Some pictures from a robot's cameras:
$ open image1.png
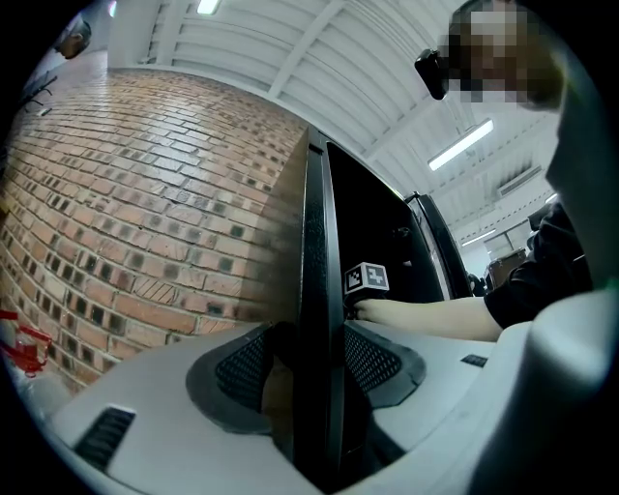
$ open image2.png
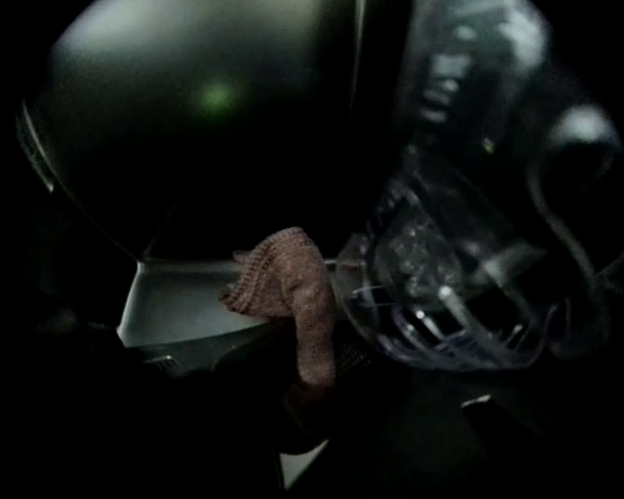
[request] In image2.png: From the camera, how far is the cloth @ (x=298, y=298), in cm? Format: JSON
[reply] {"answer_cm": 9.6}
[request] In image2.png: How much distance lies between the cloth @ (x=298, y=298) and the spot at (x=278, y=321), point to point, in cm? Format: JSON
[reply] {"answer_cm": 3.0}
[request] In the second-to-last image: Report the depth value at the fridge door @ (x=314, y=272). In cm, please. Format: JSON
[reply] {"answer_cm": 10.6}
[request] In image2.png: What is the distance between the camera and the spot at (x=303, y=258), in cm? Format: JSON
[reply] {"answer_cm": 10.3}
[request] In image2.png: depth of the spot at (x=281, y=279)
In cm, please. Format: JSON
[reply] {"answer_cm": 10.2}
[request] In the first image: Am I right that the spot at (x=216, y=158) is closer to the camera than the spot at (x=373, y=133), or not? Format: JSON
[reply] {"answer": true}
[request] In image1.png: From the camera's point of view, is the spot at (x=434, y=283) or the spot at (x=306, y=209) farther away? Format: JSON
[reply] {"answer": "spot at (x=434, y=283)"}
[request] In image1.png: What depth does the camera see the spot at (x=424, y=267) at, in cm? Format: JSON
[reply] {"answer_cm": 29.5}
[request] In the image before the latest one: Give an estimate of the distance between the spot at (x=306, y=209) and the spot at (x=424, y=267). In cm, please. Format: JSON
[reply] {"answer_cm": 33.5}
